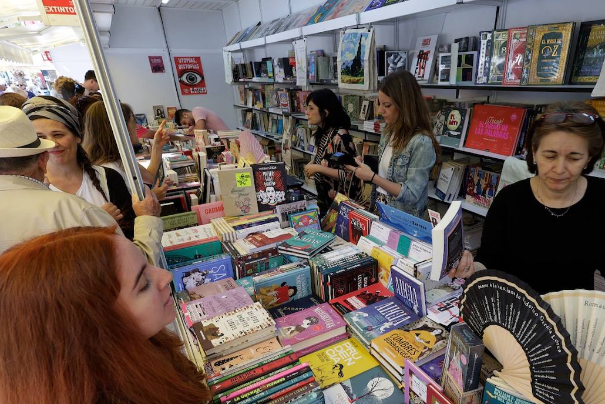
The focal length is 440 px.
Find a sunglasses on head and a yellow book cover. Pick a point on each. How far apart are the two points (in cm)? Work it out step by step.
Sunglasses on head: pixel (570, 117), depth ≈ 105.6 cm
Yellow book cover: pixel (339, 362), depth ≈ 112.5 cm
Offset in the image plane ≈ 82.8 cm
Depth offset = 112.5 - 105.6 = 6.9 cm
Total distance = √(offset in the image plane² + depth offset²) = √(82.8² + 6.9²) = 83.1 cm
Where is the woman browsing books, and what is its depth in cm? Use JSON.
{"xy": [557, 211], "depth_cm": 116.7}
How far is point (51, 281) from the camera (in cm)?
63.3
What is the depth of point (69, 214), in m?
1.150
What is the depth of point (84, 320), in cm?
64.4
